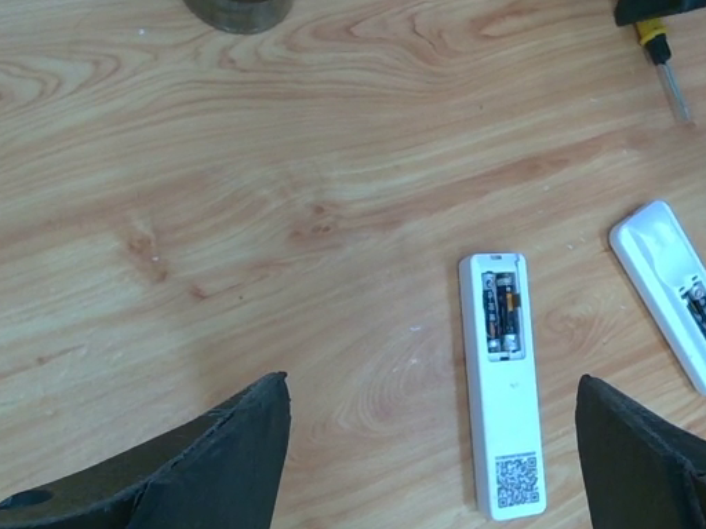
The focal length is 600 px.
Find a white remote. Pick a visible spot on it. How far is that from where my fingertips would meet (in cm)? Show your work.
Where the fingertips would meet: at (431, 384), depth ≈ 14.9 cm
White remote: at (492, 273), depth ≈ 34.0 cm
Ahead = object depth - fingertip depth = 34.0 - 14.9 = 19.1 cm
Right of the fingertips ≈ 3.3 cm
Down from the fingertips ≈ -4.1 cm
Distance = sqrt(ahead^2 + right^2 + down^2) = sqrt(19.1^2 + 3.3^2 + (-4.1)^2) = 19.8 cm
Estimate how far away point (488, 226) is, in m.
0.364
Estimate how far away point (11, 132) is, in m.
0.283
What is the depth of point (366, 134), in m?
0.343
